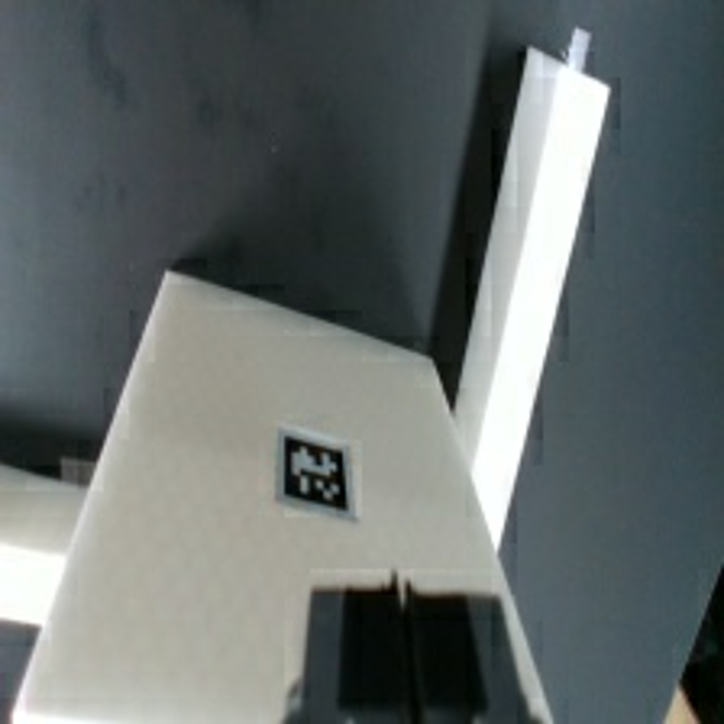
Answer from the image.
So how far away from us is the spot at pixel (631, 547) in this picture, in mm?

287 millimetres

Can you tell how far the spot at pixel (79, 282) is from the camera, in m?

0.212 metres

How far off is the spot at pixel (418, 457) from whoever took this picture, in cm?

17.7 centimetres

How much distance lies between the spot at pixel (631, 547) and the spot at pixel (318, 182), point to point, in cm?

21.0 centimetres

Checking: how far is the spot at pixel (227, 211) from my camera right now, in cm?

21.3 centimetres

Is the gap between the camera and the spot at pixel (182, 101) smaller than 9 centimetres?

no

